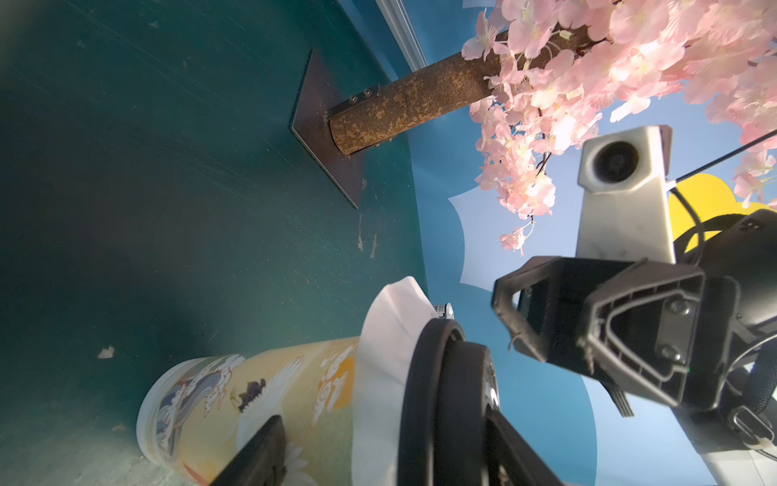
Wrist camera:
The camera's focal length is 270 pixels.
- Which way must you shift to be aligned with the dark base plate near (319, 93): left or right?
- Left, no doubt.
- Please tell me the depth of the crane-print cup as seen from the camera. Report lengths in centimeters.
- Estimated at 13.0cm.
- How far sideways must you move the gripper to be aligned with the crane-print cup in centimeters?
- 8.2cm to the left or so.
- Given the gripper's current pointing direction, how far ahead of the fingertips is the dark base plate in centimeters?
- About 31.6cm.
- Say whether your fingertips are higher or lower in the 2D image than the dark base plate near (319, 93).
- In the 2D image, the fingertips appear lower than the dark base plate near (319, 93).
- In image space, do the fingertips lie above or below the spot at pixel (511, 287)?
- In the photo, the fingertips are below the spot at pixel (511, 287).
